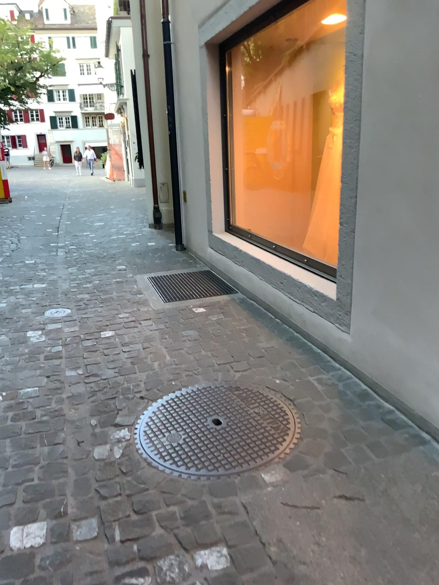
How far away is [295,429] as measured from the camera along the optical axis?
6.82 ft

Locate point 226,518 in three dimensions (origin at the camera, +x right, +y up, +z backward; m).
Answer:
(0.03, -0.77, -1.61)

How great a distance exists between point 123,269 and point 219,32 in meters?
2.35

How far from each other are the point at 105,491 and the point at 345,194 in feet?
5.52

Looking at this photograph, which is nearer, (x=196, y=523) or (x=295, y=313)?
(x=196, y=523)

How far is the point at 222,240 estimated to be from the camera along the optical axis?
4.49 m

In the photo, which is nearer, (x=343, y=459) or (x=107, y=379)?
(x=343, y=459)

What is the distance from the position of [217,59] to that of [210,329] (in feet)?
8.51

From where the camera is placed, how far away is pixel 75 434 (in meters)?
2.14

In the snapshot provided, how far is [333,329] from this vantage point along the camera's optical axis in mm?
2656

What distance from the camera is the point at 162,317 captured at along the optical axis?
354cm

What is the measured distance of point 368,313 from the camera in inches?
91.7

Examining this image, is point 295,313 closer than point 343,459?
No

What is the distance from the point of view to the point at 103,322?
3.49 metres

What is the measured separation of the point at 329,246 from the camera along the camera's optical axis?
413cm

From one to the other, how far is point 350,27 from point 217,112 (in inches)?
95.9

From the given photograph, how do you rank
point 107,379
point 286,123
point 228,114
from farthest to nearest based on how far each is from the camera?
point 286,123
point 228,114
point 107,379

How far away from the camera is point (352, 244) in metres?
2.37

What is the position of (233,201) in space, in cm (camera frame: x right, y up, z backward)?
(14, 83, -472)

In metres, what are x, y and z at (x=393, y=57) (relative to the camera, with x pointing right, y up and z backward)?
(0.69, 0.91, -1.92)

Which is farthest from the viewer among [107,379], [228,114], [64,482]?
[228,114]

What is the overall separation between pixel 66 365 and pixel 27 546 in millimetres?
1357

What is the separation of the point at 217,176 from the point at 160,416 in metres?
2.95
